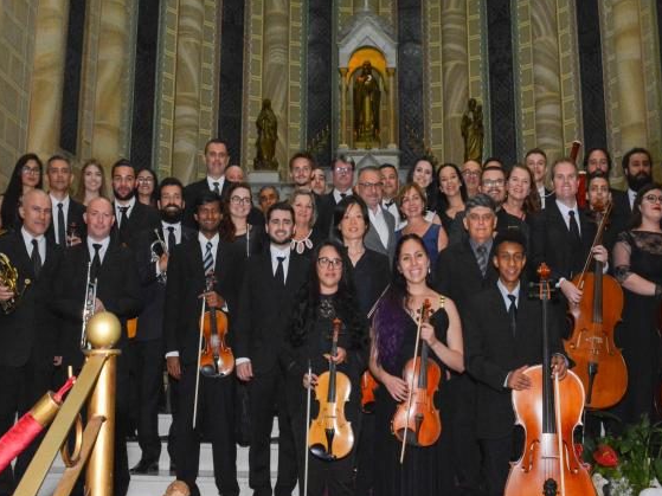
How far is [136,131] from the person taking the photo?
14608 millimetres

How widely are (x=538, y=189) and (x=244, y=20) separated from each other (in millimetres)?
10620

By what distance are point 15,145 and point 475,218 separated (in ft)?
22.3

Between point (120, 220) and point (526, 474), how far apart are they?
12.0ft

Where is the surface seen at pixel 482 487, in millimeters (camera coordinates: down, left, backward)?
(1304, -826, -5037)

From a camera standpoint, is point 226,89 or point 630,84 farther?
point 226,89

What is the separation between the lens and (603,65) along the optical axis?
1405 centimetres

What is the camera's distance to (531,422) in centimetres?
448

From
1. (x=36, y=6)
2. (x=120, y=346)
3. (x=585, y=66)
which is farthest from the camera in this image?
(x=585, y=66)

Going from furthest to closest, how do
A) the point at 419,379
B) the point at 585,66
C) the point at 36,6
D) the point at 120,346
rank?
the point at 585,66, the point at 36,6, the point at 120,346, the point at 419,379

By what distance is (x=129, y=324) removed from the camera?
235 inches

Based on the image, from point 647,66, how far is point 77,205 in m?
8.78

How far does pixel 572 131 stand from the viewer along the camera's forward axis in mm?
14404

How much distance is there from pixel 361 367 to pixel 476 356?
24.4 inches

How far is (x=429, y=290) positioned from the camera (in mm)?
5134

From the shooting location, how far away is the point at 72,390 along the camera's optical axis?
2078mm

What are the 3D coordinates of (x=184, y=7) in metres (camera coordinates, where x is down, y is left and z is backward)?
(-4.04, 2.47, -15.43)

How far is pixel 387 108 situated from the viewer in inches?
601

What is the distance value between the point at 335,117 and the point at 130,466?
1139cm

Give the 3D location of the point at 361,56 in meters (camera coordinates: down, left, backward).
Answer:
(-3.21, -0.52, -15.42)

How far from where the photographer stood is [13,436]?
2115mm

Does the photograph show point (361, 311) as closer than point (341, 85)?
Yes

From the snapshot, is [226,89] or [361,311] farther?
[226,89]
